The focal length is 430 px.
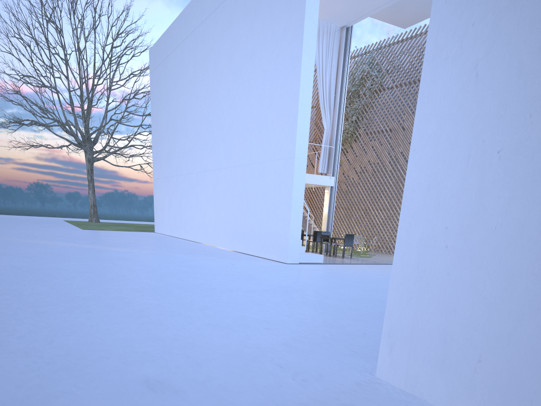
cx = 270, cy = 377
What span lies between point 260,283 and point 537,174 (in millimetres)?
3268

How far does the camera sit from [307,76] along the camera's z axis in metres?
5.51

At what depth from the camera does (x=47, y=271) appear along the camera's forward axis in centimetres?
422

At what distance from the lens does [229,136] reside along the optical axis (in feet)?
24.5

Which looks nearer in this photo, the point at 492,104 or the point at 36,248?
the point at 492,104

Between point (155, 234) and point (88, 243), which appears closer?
point (88, 243)

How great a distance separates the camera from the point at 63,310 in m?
2.75

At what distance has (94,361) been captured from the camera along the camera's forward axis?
1881mm

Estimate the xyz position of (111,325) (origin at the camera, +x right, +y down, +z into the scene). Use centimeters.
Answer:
(-90, -30, 247)

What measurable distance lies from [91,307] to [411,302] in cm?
210

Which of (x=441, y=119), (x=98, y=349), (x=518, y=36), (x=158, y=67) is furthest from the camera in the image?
(x=158, y=67)

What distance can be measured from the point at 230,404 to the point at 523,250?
104 cm

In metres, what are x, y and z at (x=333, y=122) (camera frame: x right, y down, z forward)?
(1.15, -4.67, 7.97)

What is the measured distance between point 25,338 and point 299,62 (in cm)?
524

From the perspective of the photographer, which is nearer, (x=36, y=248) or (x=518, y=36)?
(x=518, y=36)

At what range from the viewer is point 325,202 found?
844cm

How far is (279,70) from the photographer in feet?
19.3

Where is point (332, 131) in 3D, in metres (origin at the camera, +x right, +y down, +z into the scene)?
(1.14, -4.54, 8.01)

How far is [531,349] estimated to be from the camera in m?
1.29

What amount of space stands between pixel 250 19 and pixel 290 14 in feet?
3.99

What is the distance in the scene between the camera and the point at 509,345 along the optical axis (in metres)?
1.35

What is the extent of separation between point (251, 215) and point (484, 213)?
6177mm

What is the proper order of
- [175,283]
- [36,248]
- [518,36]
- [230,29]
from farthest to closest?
[230,29], [36,248], [175,283], [518,36]
